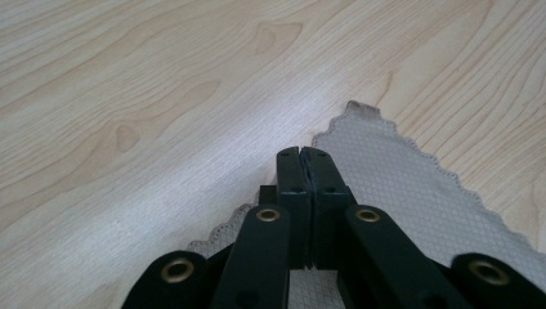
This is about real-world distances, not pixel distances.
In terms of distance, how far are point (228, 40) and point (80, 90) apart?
8.8 cm

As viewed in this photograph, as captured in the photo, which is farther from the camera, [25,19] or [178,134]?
[25,19]

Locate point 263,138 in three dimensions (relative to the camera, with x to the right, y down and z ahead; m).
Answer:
(-0.005, -0.009, 0.148)

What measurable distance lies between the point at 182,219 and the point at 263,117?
0.218 ft

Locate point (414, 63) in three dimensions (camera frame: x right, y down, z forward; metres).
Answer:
(0.088, -0.057, 0.173)

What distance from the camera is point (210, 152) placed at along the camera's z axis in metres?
0.144

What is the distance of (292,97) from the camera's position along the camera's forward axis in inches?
6.25

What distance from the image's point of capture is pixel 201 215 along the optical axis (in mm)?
132

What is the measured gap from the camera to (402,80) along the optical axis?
0.168 meters

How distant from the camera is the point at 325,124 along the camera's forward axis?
0.504 feet

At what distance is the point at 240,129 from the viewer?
0.491 feet

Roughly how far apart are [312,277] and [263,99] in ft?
0.315

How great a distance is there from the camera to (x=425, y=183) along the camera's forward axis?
13.2 cm

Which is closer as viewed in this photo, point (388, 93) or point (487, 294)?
point (487, 294)

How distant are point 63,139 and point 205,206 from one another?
0.082 meters

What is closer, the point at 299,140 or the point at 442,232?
the point at 442,232

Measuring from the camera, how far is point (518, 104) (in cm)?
16.6

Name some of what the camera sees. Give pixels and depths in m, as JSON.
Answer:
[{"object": "cloth", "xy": [401, 180], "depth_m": 0.132}]
